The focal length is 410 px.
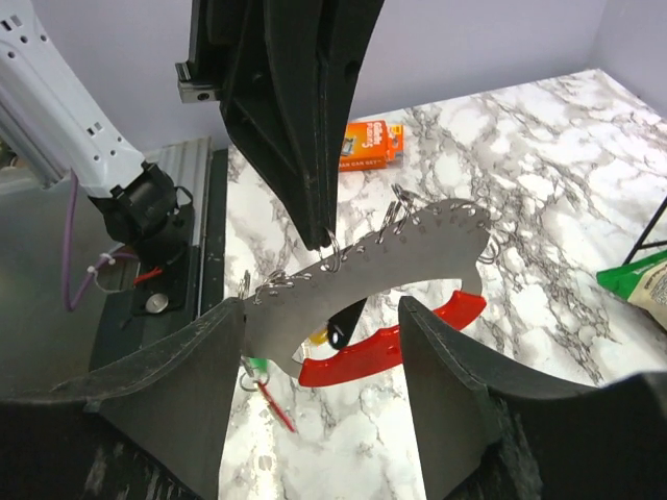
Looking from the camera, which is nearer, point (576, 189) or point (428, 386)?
point (428, 386)

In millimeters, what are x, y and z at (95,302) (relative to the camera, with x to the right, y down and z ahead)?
(-327, 68, 550)

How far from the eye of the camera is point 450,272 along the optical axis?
20.7 centimetres

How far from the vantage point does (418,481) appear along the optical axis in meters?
0.362

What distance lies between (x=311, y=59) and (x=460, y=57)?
0.689 m

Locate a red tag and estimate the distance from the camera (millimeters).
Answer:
(273, 404), 415 millimeters

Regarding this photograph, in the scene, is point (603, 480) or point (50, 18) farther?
point (50, 18)

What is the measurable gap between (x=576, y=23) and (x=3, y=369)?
3.401ft

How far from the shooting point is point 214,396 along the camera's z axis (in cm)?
11.1

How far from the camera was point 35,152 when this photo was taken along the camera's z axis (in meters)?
0.712

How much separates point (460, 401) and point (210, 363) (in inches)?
2.53

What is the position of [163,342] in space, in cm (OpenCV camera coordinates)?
(-4.3, 2.2, 10.1)

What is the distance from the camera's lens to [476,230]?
0.199m

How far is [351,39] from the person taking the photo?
158 millimetres

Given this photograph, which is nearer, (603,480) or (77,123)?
(603,480)

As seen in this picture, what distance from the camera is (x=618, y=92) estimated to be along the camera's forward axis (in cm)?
69.9

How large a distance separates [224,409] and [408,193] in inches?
19.72

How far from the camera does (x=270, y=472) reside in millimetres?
384

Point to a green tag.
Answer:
(256,365)
